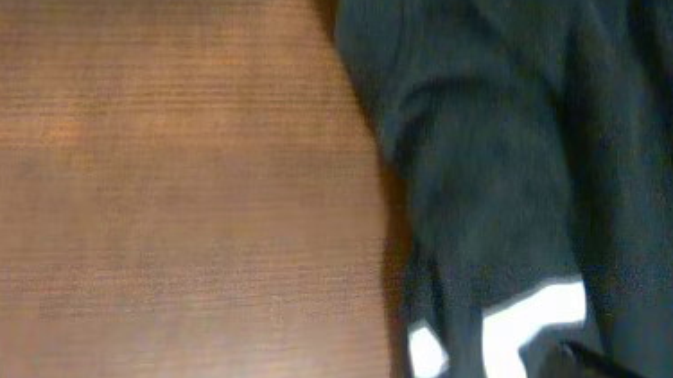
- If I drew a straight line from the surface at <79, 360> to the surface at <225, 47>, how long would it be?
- around 10.1 cm
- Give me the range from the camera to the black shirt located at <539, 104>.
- around 21.3 cm
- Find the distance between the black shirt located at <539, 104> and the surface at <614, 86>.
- around 2.7 cm
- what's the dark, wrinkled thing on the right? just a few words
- a piece of dark fabric
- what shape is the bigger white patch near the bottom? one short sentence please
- it's bent, kind of like an upside-down l.
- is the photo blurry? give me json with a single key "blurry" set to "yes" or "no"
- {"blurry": "yes"}
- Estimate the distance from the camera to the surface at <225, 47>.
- around 17.4 cm
